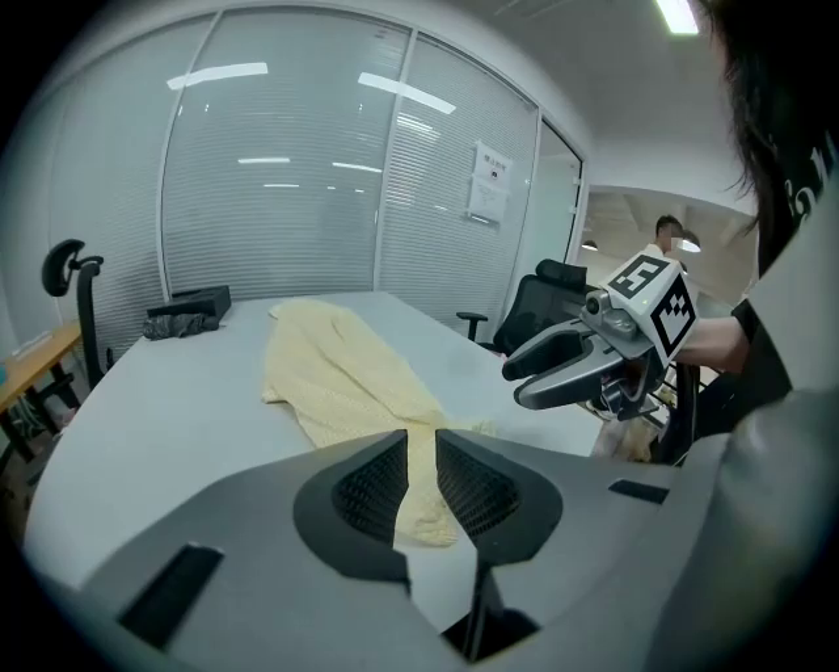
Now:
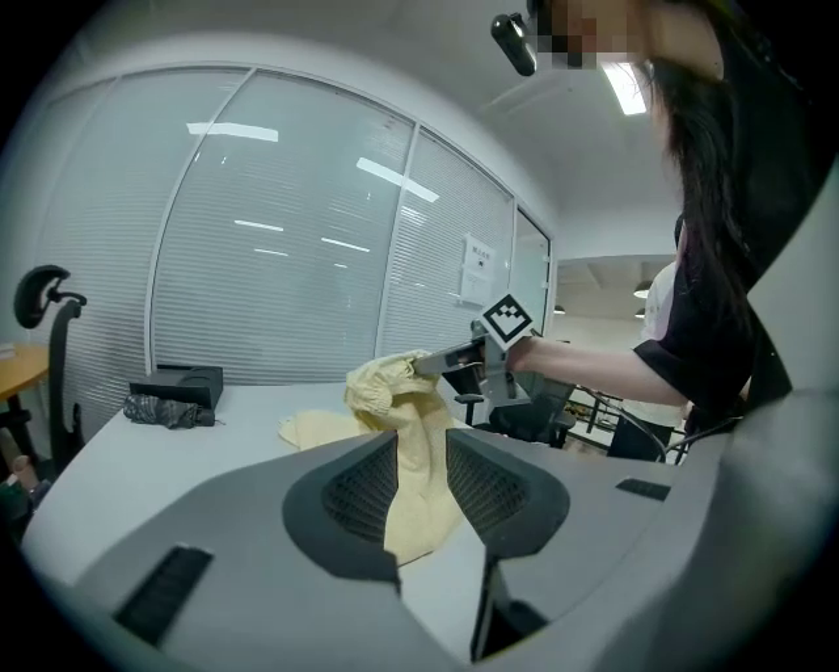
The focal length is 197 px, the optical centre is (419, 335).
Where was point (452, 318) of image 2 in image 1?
[461, 232]
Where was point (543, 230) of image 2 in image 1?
[574, 148]
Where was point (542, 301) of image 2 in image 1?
[567, 226]
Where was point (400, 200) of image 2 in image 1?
[396, 107]
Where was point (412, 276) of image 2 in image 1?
[412, 185]
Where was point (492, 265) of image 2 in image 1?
[508, 177]
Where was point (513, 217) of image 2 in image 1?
[536, 128]
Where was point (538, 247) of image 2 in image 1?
[567, 168]
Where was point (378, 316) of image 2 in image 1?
[376, 228]
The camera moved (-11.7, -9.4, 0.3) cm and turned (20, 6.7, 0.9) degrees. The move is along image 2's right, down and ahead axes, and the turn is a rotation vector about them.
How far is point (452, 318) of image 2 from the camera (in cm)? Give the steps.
Match in image 1: (461, 232)
Lens distortion: too large to triangulate
Depth ≈ 125.6 cm
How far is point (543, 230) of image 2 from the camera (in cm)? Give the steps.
Match in image 1: (574, 148)
Lens distortion: too large to triangulate
Depth ≈ 191.9 cm
